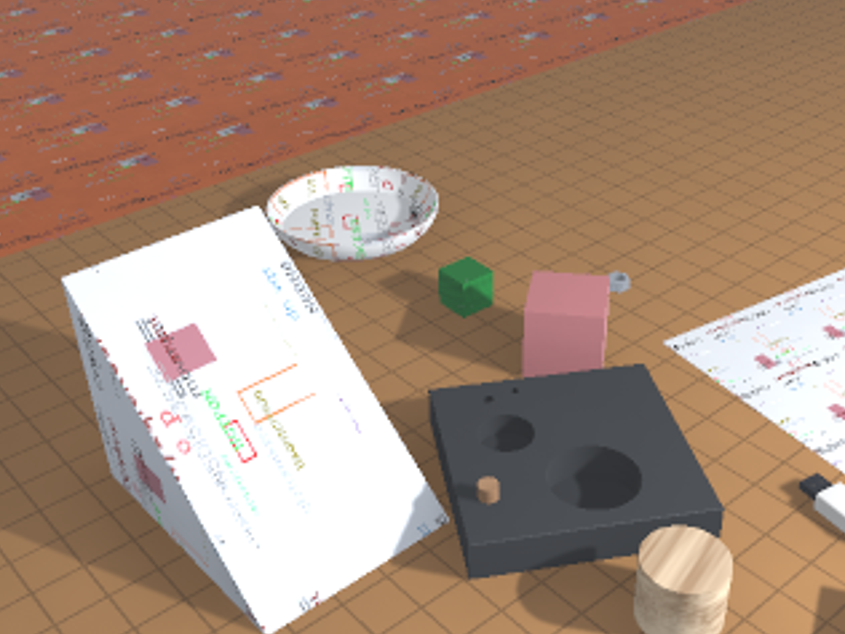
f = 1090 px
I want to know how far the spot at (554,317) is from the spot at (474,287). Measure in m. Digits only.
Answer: 0.08
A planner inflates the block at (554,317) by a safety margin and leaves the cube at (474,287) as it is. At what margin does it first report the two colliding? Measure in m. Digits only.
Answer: 0.04
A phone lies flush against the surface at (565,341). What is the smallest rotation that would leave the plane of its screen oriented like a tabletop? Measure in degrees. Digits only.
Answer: 90
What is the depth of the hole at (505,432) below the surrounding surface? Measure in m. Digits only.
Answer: 0.01
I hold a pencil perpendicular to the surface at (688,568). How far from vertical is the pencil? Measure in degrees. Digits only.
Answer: 0
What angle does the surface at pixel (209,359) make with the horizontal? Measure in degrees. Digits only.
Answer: 39
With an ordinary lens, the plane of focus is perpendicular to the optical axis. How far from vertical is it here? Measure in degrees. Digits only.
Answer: 33
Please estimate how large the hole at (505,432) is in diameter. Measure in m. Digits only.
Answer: 0.03
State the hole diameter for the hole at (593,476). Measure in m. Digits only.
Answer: 0.04
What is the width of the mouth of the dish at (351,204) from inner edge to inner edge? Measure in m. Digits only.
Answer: 0.11
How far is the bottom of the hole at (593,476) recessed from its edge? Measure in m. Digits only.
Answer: 0.02
